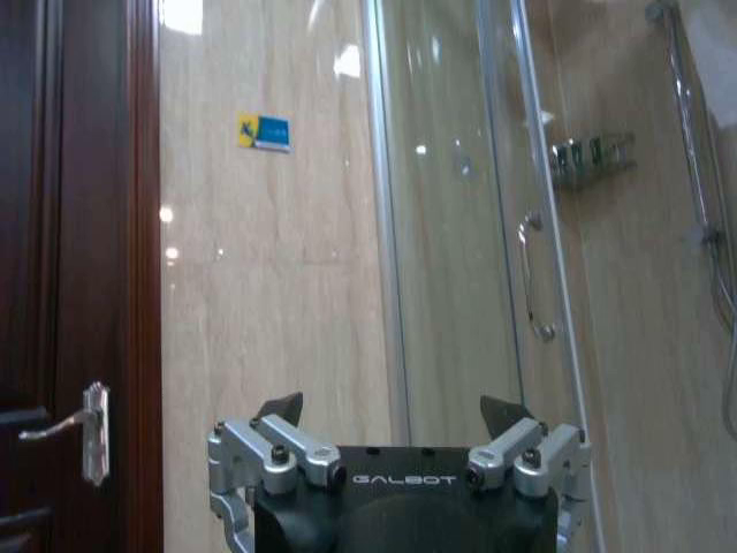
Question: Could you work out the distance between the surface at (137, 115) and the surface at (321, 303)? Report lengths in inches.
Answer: 19.2

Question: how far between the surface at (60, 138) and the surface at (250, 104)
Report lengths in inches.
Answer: 15.6

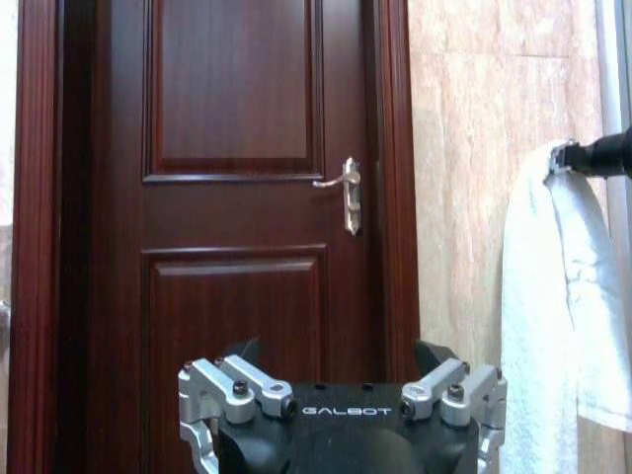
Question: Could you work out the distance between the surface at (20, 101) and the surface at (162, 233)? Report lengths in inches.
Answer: 12.9

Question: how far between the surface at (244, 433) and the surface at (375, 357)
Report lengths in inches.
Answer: 26.9

